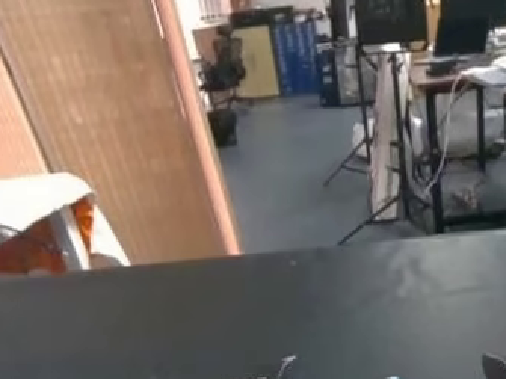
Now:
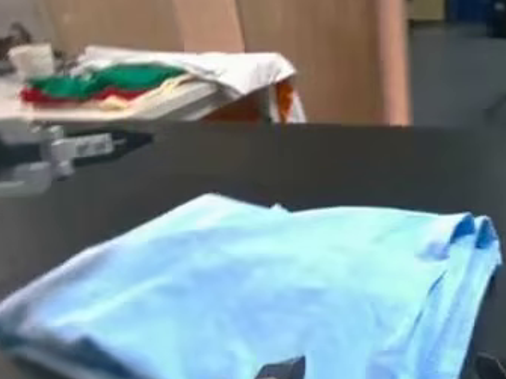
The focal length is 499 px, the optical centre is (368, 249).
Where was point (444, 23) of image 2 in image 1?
[280, 97]
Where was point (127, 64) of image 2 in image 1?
out of view
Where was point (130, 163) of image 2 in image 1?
out of view
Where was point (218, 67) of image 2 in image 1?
out of view
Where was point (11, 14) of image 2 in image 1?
out of view
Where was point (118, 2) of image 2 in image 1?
out of view
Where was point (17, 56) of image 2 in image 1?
out of view
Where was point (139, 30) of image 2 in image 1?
out of view
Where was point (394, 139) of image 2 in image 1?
[153, 284]
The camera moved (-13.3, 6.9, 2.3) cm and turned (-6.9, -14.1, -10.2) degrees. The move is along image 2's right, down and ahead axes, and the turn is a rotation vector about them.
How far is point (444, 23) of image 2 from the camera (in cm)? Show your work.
In image 1: (280, 97)
Lens distortion: small
With the camera's turn undone = (280, 97) rotated by (6.9, 14.1, 10.2) degrees = (437, 27)
Parallax in x = 437 - 444 = -7 px, too small to triangulate
Estimated depth ≈ 627.6 cm
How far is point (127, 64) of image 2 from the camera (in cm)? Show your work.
In image 1: out of view, so can't triangulate
Estimated depth ≈ 99.6 cm
